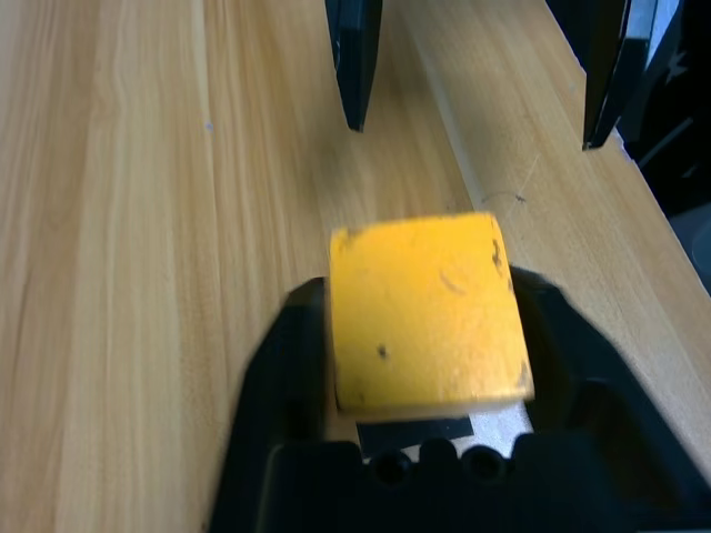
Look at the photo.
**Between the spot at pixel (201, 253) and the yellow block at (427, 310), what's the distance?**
Around 179 millimeters, point to point.

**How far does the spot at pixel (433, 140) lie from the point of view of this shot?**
The depth is 260 millimeters.

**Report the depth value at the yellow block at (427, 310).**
Looks like 98 millimeters.

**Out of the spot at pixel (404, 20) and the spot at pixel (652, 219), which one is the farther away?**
My answer is the spot at pixel (404, 20).

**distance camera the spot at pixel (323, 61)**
I'd estimate 287 millimeters.

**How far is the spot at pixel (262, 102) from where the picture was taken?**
The camera is 277 millimeters from the spot at pixel (262, 102).

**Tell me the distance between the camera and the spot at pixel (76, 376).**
224 millimeters from the camera.

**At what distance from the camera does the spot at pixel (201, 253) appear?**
Looks like 244 millimeters.

